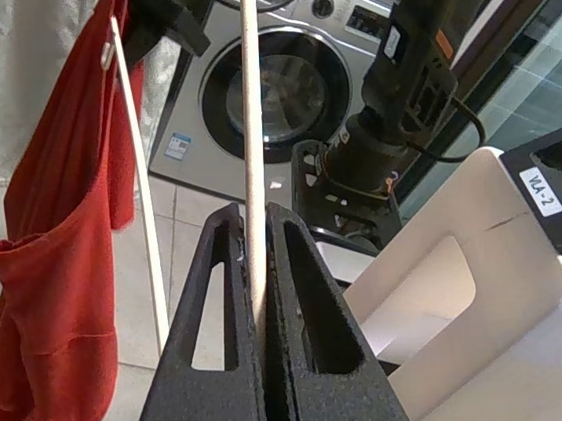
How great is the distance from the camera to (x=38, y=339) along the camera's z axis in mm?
468

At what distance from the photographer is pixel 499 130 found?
1781 mm

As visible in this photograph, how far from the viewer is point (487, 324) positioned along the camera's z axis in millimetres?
316

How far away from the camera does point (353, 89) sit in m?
1.631

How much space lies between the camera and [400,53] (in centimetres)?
58.9

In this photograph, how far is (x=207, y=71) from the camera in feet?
5.134

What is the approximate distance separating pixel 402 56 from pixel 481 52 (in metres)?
1.143

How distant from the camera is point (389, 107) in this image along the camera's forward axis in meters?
0.620

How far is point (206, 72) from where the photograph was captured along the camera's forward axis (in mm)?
1572

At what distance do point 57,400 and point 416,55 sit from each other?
53.1 cm

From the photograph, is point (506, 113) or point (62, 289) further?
point (506, 113)

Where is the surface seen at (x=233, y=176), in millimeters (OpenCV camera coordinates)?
(-173, -120, 1794)

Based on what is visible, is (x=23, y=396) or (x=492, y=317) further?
(x=23, y=396)

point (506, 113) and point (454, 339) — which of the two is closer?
point (454, 339)

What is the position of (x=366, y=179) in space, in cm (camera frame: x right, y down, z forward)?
(10.5, -3.9, 67.9)

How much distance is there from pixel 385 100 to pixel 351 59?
1.030 m

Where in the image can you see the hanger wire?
[253,149]

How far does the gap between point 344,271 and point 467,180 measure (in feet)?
0.690
